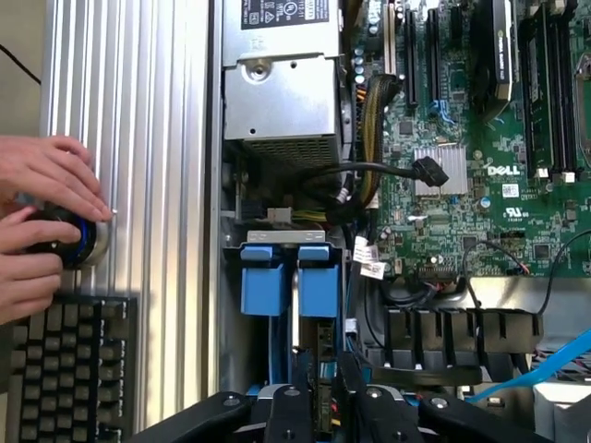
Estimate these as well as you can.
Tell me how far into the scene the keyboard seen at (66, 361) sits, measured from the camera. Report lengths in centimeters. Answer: about 35.3 centimeters
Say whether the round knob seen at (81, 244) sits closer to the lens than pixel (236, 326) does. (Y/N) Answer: N
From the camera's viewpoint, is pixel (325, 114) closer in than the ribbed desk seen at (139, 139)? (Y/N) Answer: Y
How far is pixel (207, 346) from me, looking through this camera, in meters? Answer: about 0.192 meters
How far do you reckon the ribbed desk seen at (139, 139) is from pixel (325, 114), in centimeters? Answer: about 28.3 centimeters
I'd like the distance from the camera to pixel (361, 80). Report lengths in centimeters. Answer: about 33.8 centimeters
